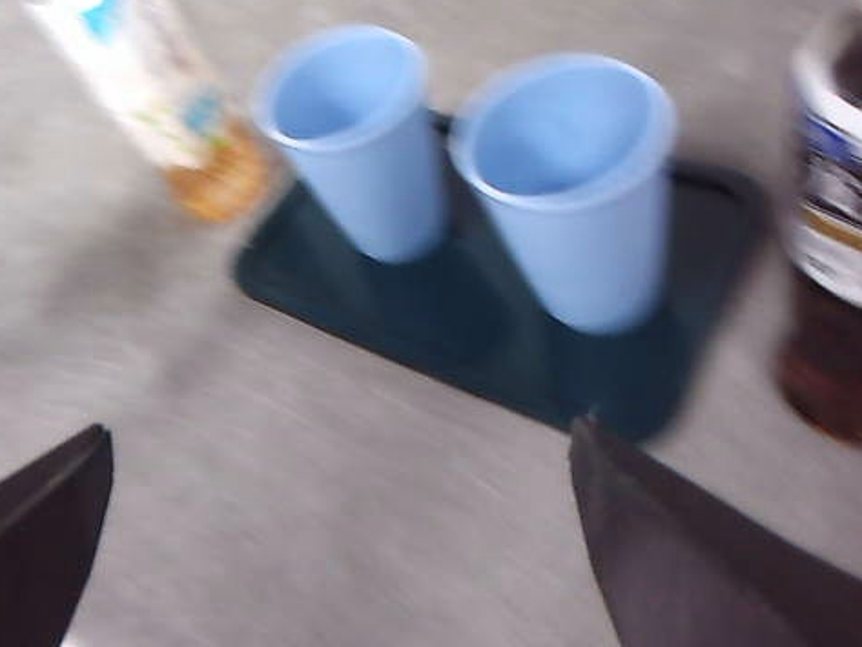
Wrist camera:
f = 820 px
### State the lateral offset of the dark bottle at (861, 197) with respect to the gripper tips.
Right 14.4 centimeters

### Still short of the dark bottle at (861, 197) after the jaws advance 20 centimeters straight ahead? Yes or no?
No

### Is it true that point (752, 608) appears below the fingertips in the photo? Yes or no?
Yes

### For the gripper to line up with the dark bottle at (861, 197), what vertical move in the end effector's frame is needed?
Up 0.3 centimeters

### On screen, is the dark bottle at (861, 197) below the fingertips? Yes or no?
No

